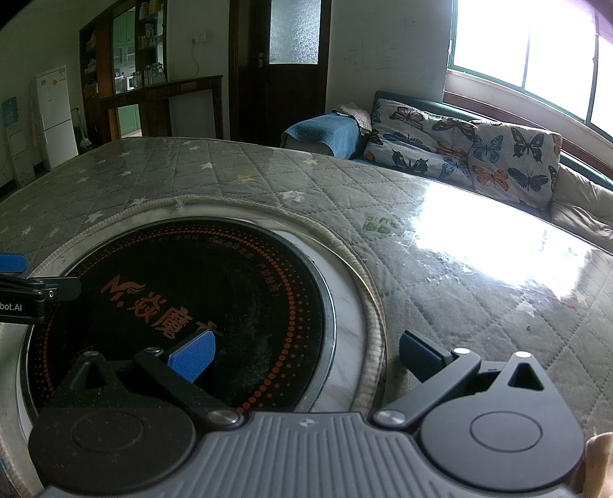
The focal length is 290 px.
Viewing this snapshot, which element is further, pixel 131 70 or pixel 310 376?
pixel 131 70

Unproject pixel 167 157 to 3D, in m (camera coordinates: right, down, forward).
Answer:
(-0.234, -0.180, 0.415)

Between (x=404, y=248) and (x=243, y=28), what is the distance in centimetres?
246.2

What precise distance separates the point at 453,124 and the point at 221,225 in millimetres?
1532

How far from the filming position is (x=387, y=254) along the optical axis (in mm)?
228

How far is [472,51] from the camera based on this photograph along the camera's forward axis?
152.6cm

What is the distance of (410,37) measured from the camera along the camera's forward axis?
125.4 centimetres

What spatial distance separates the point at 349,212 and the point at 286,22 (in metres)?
2.45

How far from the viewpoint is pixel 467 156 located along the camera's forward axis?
1.29 meters

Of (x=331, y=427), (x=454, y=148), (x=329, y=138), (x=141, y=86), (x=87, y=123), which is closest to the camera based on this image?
(x=331, y=427)

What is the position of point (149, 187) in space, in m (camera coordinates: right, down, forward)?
(-0.202, -0.099, 0.317)

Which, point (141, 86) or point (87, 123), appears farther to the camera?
point (87, 123)

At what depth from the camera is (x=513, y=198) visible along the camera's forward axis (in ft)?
3.95

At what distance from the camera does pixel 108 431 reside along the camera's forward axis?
0.04 m

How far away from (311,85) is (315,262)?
2163mm

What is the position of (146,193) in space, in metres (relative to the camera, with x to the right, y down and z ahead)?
(-0.197, -0.088, 0.304)

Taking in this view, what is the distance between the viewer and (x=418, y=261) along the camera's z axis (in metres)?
0.22

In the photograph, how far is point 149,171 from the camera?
36.6 cm

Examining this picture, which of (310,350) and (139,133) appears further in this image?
(139,133)

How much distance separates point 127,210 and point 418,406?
321mm

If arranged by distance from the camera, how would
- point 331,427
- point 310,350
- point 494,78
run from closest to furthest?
point 331,427
point 310,350
point 494,78

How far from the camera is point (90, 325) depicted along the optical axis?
0.509 feet

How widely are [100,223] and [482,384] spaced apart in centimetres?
34.2
